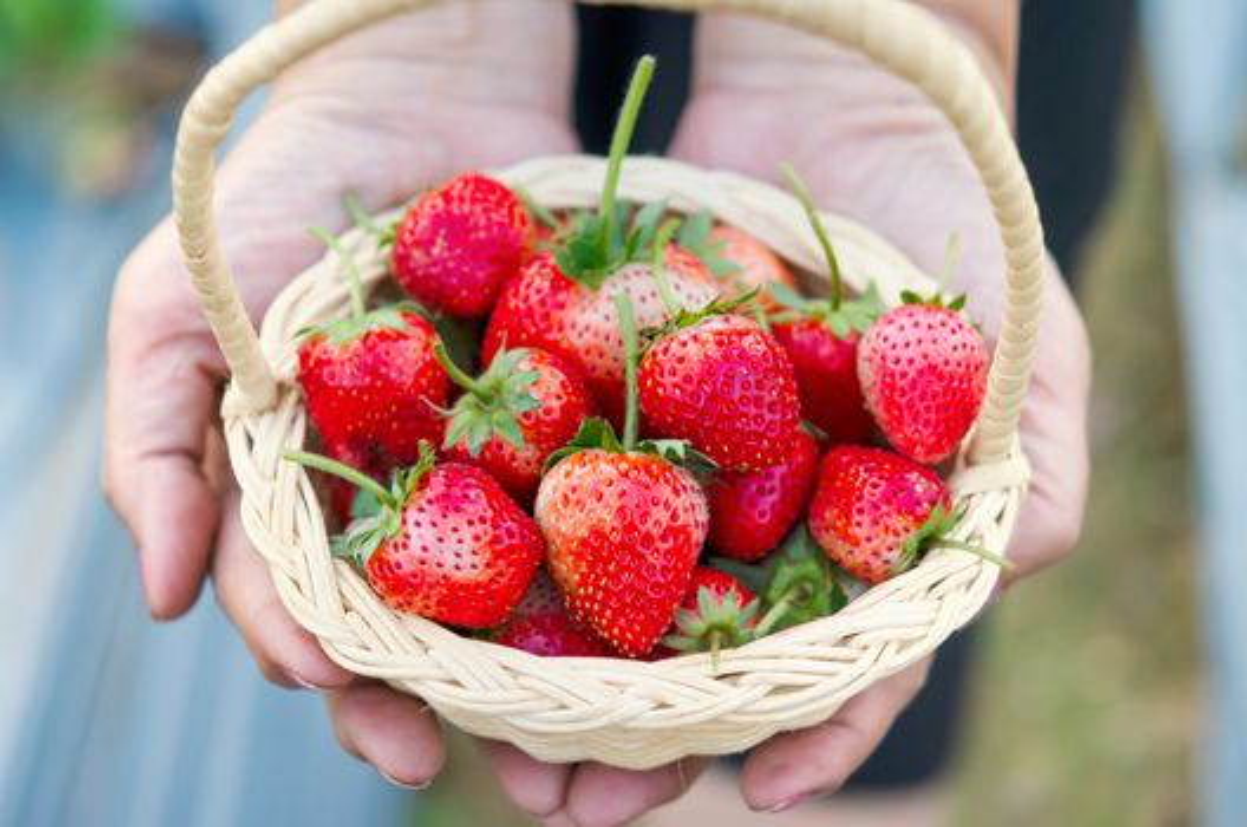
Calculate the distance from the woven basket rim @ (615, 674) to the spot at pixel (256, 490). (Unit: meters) Around 0.080 m
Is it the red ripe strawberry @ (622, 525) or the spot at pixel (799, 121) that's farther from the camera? The spot at pixel (799, 121)
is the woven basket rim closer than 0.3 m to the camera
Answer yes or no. No
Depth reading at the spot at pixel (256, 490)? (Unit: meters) Around 0.436 m
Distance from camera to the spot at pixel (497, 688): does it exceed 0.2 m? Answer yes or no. Yes
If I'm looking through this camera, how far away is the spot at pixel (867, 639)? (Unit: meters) Around 0.418 m
